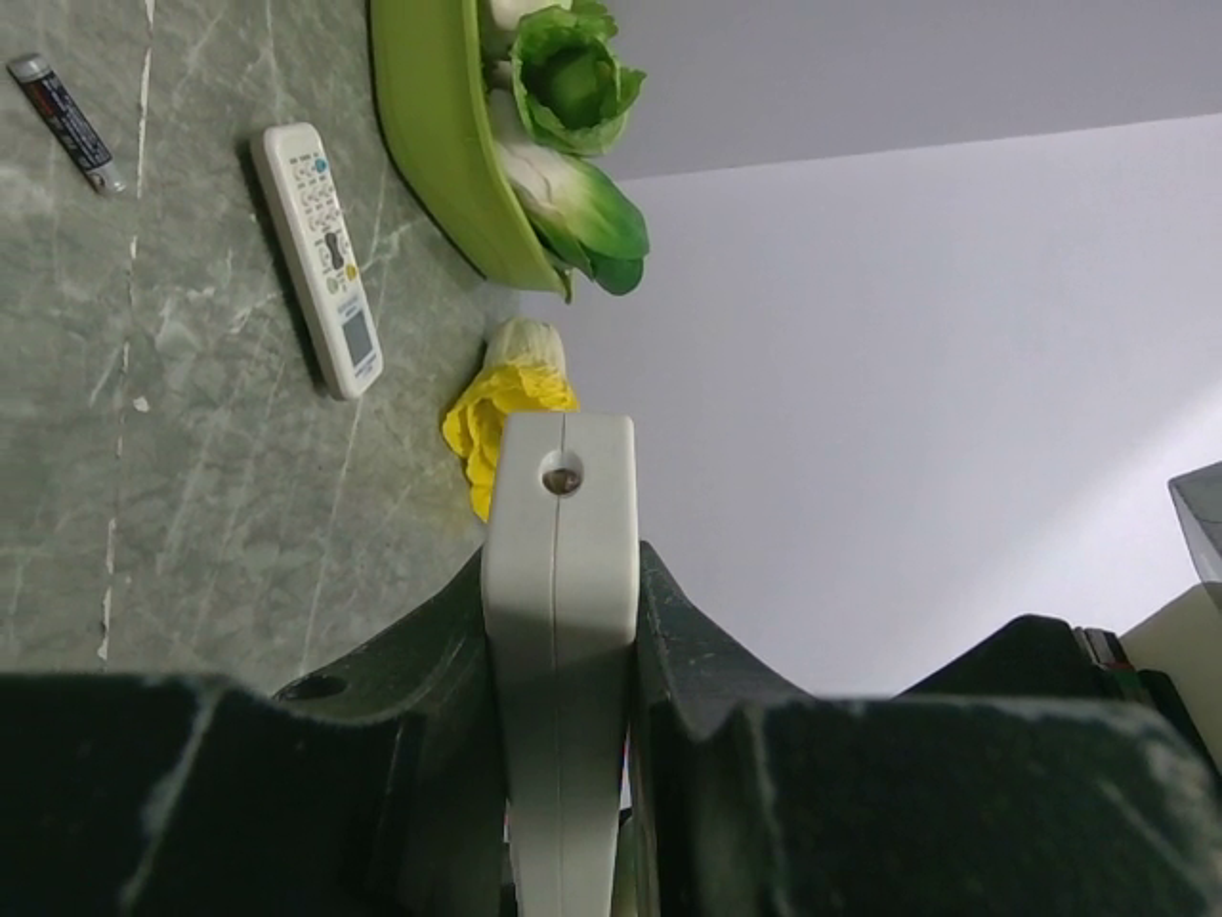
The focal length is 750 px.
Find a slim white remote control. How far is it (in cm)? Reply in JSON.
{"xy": [291, 157], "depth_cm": 33.8}
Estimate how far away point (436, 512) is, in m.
0.55
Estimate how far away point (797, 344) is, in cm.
88.5
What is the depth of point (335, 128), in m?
0.43
